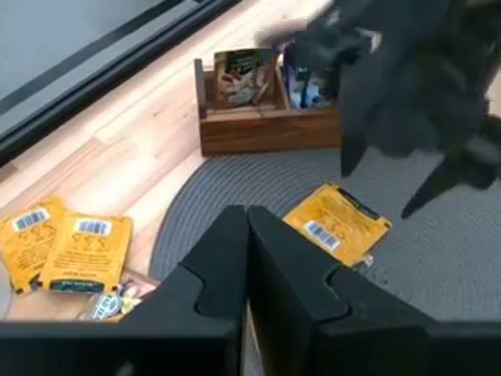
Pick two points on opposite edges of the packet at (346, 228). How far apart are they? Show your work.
Physical size ≈ 6.6 cm
Edge pixels: (304, 199), (370, 245)
Size in pixels = √((370 - 304)² + (245 - 199)²) = 80 px
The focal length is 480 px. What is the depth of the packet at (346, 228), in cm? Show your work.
Depth = focal length × physical size / size in pixels = 480 × 6.6 / 80 = 39.6 cm
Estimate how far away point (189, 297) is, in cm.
6.5
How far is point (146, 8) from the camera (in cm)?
211.2
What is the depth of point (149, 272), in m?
0.390
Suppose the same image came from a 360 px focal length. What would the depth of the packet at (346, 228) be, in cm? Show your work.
Depth = focal length × physical size / size in pixels = 360 × 6.6 / 80 = 29.7 cm
